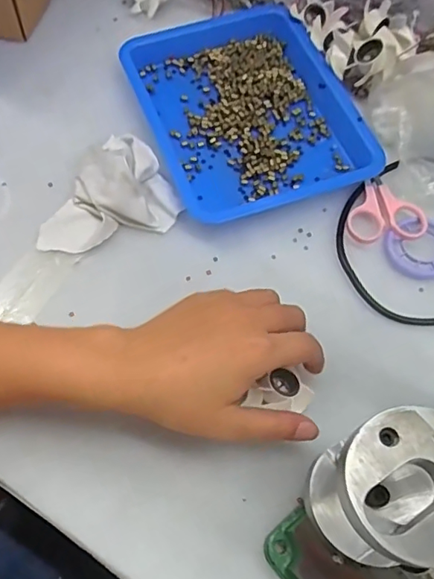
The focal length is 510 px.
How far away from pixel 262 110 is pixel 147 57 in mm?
122

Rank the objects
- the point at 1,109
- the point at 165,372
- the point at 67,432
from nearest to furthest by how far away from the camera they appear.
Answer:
the point at 165,372 → the point at 67,432 → the point at 1,109

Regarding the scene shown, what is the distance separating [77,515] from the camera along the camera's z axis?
1.076 feet

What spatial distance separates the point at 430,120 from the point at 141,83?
0.849ft

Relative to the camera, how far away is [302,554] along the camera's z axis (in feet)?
0.993

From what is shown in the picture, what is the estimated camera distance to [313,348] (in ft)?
1.160

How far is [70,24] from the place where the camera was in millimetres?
543

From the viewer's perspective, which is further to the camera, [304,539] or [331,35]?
[331,35]

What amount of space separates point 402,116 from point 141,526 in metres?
0.398

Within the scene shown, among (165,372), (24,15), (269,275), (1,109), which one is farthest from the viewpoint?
(24,15)

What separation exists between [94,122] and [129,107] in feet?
0.119

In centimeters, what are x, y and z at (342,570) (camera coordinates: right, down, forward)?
(7.6, 17.0, 29.9)

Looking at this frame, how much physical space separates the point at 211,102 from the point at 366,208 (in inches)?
6.86

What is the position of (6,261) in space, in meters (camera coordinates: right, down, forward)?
(-0.175, -0.022, 0.417)

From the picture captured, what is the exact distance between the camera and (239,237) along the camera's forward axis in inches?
17.46

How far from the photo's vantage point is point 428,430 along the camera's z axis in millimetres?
265

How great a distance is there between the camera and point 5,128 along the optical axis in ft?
1.579

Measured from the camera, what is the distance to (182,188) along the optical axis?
0.458 metres

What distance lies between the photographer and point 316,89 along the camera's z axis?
0.509 m

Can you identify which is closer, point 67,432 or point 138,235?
point 67,432

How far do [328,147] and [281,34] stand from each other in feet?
0.440

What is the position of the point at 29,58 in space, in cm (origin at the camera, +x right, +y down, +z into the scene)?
(-18.6, -22.4, 52.3)
